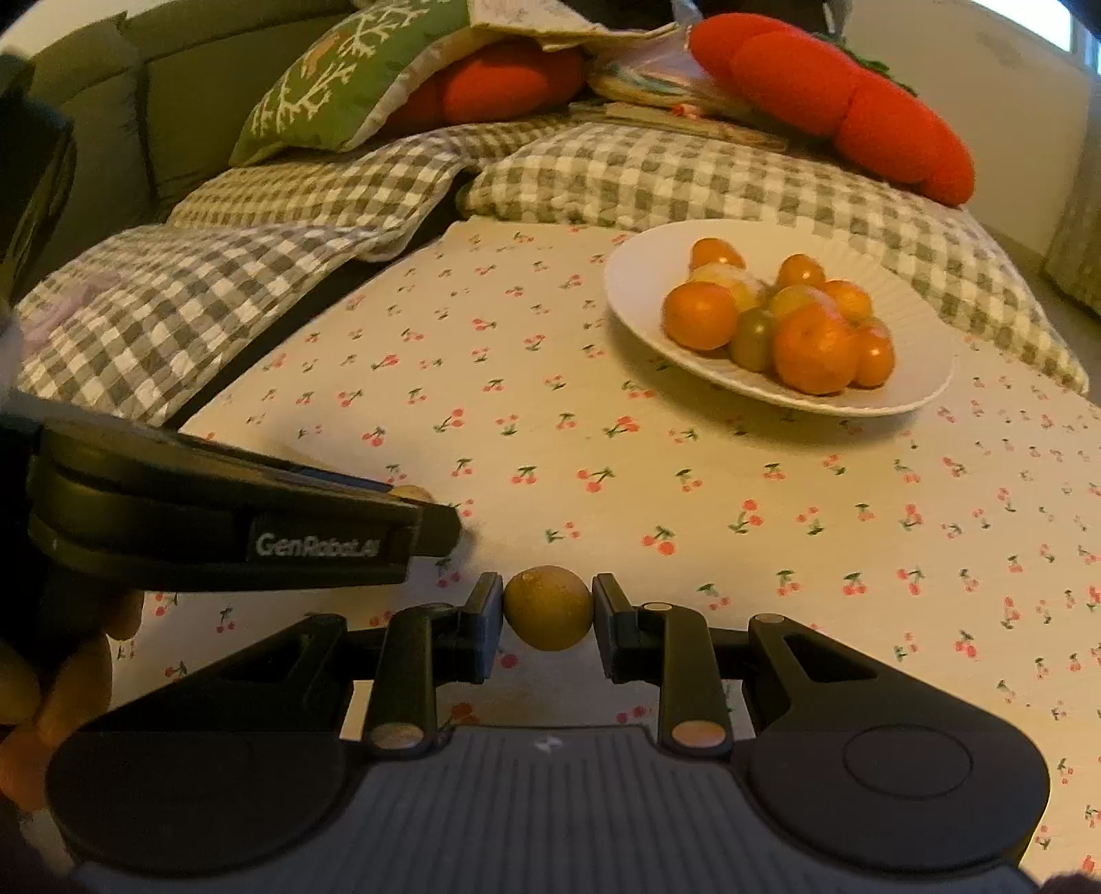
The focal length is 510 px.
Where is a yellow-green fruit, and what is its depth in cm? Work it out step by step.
Position in the image: (548, 603)
Endpoints: (548, 566), (548, 650)
Span in the image = 650 − 566 = 84 px
Real span ≈ 2.2 cm
Depth = focal length × real span / span in the image = 510 × 2.2 / 84 = 13.4 cm
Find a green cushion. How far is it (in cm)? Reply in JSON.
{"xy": [365, 67], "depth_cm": 38.8}
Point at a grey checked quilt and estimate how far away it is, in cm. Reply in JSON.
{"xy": [605, 175], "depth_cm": 38.4}
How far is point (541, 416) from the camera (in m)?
0.259
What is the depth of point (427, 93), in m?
0.483
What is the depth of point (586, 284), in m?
0.348
